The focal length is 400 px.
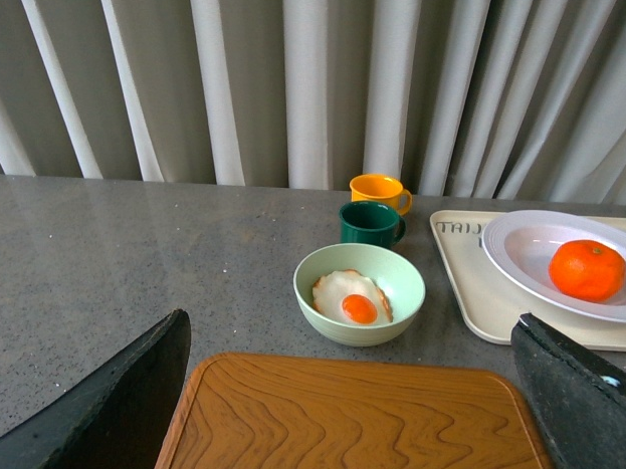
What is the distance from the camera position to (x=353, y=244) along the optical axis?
0.458 meters

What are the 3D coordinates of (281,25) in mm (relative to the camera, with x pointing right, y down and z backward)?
(-46, -307, -589)

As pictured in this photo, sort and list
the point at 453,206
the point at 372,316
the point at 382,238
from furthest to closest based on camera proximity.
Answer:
the point at 453,206
the point at 382,238
the point at 372,316

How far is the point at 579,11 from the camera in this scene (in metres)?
0.529

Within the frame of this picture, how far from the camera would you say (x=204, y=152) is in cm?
71.3

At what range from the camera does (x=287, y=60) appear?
0.588 m

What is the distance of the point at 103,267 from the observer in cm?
50.5

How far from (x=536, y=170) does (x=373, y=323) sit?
1.493ft

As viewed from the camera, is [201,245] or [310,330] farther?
[201,245]

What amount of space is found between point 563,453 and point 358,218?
0.452 m

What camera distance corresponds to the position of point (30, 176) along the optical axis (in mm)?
732

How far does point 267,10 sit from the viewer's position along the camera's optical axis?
0.576 metres

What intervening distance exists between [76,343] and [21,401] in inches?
2.64

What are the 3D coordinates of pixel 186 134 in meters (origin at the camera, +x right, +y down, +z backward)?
(-0.219, -0.174, -0.695)

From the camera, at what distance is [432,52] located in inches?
23.18

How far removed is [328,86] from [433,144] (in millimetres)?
196

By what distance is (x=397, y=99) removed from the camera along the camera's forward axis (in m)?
0.598

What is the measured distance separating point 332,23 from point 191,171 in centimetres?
35.6

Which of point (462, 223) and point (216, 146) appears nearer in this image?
point (462, 223)

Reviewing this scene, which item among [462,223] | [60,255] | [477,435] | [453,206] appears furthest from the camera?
[453,206]

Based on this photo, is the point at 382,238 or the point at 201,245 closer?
the point at 382,238

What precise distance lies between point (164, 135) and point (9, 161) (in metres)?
0.302

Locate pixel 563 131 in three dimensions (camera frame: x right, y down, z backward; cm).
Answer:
(39.6, -16.4, -63.2)
